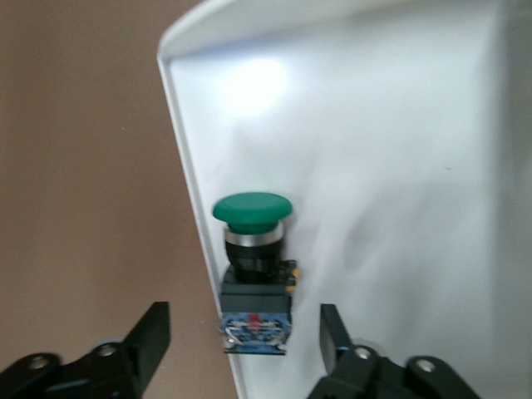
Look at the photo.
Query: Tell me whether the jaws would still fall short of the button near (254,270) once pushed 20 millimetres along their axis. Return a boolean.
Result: true
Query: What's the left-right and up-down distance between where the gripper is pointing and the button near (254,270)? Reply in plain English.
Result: To aim the arm at the button near (254,270), jog it 2 millimetres right and 8 millimetres up.
